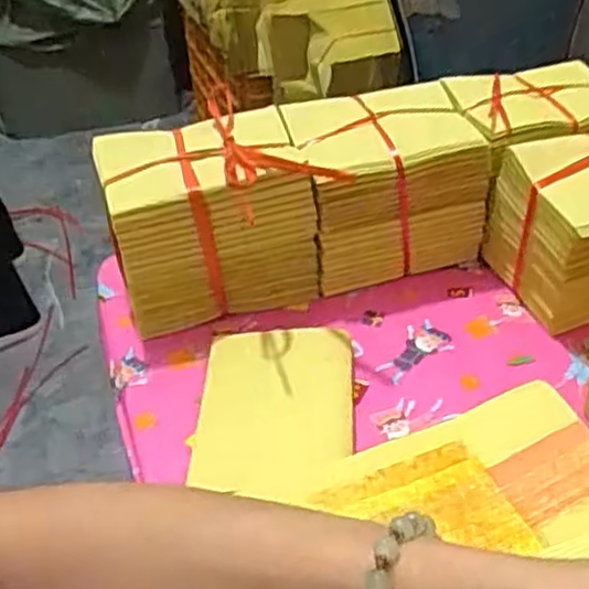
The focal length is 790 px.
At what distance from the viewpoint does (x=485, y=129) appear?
686mm

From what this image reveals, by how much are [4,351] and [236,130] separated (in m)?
1.256

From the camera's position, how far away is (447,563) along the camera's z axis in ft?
0.798

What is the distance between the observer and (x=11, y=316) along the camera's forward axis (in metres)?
1.839

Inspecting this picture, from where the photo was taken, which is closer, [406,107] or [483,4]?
[406,107]

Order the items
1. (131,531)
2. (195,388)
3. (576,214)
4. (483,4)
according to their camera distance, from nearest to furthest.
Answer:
(131,531)
(576,214)
(195,388)
(483,4)

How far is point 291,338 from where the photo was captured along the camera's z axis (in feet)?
2.165

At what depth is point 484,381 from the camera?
0.638m

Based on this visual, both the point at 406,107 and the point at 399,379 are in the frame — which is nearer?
the point at 399,379

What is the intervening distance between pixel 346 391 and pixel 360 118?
24.0 cm

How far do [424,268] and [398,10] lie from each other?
29.88 inches

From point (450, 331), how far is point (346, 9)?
1.157 metres

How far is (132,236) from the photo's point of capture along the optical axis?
0.632 metres

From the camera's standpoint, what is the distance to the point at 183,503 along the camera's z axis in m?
0.292

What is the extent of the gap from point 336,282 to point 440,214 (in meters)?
0.112

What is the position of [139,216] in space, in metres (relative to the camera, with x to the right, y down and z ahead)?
(-0.118, -0.060, 0.622)

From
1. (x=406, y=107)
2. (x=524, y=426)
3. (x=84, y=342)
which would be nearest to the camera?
(x=524, y=426)

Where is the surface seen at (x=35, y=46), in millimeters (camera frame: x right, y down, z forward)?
(-763, -739, 2433)

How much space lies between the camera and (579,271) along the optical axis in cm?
61.4

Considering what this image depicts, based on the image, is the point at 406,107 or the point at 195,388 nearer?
the point at 195,388

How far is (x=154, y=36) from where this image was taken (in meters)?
2.280

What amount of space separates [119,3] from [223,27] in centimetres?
44.8

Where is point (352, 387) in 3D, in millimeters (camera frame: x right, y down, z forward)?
(48, 76, 639)
